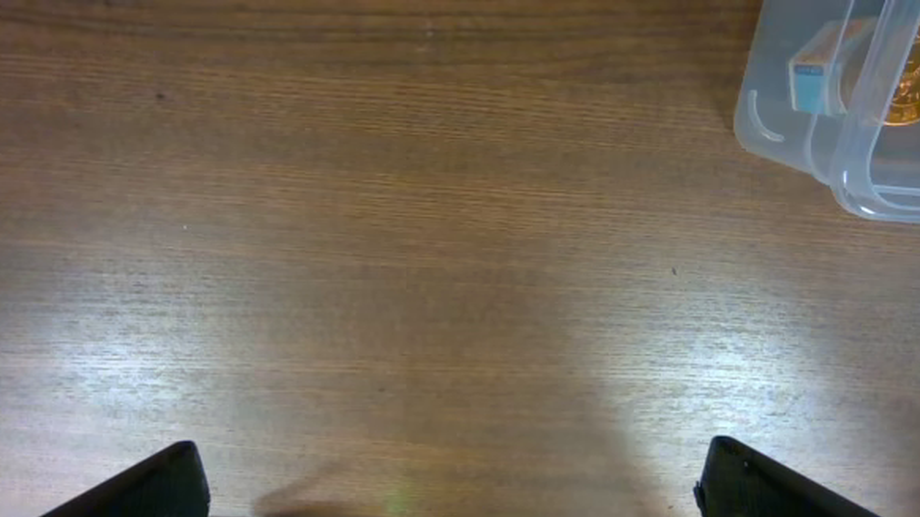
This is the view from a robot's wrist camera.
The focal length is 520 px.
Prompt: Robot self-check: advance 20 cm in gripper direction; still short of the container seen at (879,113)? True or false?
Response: false

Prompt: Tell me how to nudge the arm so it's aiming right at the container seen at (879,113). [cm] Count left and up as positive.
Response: (-13.6, 5.0)

